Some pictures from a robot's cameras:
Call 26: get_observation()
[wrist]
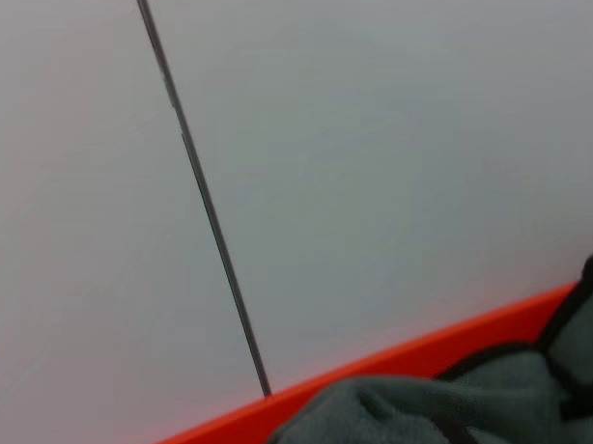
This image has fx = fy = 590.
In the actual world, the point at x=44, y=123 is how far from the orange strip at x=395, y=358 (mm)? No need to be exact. 215 mm
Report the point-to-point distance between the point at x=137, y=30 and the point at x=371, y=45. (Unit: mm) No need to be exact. 116 mm
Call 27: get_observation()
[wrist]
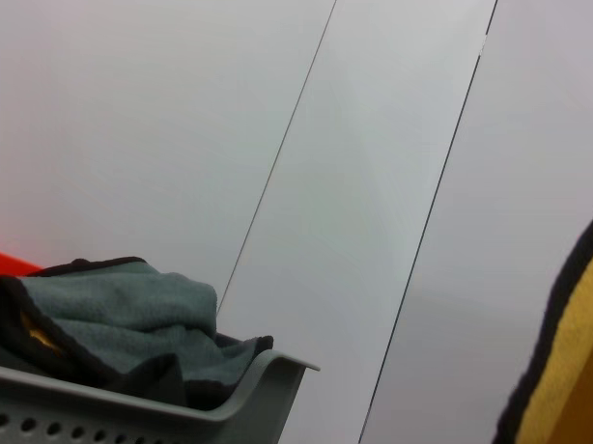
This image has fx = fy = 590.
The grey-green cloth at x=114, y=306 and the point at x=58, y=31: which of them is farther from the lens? The point at x=58, y=31
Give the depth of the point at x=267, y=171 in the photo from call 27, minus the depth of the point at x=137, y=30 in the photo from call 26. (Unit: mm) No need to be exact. 368 mm
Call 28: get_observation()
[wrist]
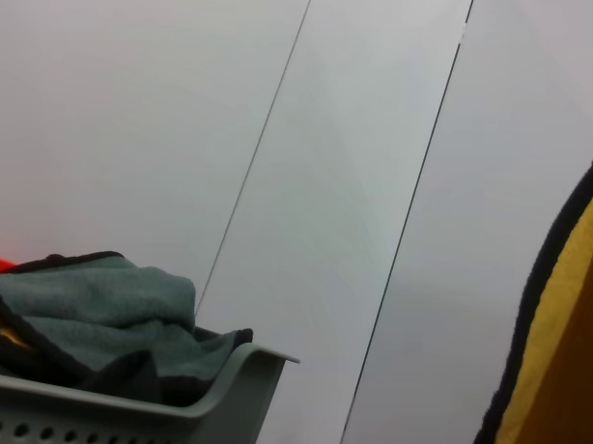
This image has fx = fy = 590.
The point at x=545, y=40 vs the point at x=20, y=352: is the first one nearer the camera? No
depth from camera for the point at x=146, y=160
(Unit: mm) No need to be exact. 539 mm
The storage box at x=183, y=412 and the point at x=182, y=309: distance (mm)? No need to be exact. 125 mm
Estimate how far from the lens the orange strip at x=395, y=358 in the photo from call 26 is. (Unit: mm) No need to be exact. 321 mm
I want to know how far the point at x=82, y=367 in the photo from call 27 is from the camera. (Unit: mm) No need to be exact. 281 mm
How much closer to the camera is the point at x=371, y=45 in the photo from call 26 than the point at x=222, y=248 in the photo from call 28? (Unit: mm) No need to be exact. 326 mm
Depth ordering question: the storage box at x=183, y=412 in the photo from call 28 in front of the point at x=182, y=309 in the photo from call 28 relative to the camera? Yes
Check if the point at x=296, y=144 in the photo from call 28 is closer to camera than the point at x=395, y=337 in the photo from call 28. Yes
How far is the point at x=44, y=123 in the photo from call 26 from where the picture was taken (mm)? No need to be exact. 281 mm
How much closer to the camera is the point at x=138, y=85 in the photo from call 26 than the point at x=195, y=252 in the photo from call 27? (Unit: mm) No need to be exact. 299 mm
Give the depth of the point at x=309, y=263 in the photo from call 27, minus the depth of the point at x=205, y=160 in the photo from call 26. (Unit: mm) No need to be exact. 434 mm
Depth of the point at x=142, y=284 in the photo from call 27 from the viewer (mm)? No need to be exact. 383 mm
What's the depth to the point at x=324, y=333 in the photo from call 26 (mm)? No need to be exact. 315 mm
